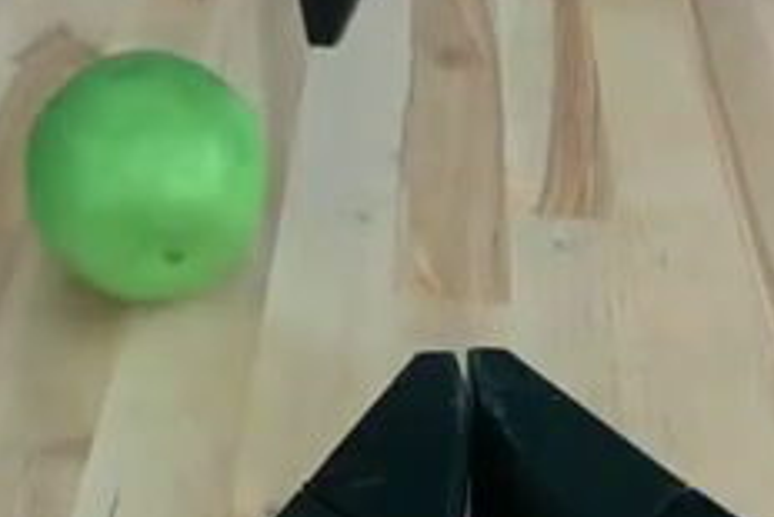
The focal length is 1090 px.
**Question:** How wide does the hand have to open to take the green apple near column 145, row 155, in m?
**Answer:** 0.075

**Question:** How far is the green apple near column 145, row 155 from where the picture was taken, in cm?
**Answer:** 33.3

